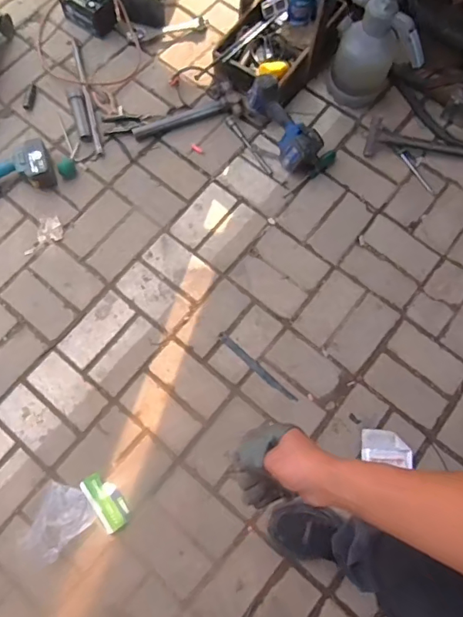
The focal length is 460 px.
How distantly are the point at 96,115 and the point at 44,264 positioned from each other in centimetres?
43.9

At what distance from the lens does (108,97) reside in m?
1.249

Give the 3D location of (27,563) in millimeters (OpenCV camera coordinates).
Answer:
(-423, 527, 966)

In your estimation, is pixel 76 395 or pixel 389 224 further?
pixel 389 224

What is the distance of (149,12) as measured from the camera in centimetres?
128.4

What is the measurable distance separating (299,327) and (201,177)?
1.545ft

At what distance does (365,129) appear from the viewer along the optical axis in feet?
4.115

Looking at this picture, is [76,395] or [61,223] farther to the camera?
[61,223]

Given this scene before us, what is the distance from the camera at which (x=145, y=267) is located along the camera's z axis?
114.4 centimetres

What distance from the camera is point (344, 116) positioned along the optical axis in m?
1.284

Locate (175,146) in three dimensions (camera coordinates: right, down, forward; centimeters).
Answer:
(-15.0, -43.7, 123.0)

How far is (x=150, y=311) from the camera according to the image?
111.0 cm

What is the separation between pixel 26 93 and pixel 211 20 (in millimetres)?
574

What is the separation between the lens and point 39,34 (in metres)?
1.298

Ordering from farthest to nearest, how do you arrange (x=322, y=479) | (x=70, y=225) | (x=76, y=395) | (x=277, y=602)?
1. (x=70, y=225)
2. (x=76, y=395)
3. (x=277, y=602)
4. (x=322, y=479)

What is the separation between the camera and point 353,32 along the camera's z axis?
44.89 inches

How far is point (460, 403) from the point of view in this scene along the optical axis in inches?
43.08

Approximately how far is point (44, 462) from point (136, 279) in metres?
0.460

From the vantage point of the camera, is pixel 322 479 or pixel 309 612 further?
pixel 309 612

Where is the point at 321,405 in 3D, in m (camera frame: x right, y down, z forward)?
(0.203, 0.217, 1.072)

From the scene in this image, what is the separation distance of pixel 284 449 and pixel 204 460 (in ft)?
1.802

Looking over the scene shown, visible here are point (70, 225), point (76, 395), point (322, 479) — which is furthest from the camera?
point (70, 225)

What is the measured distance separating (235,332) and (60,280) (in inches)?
17.68
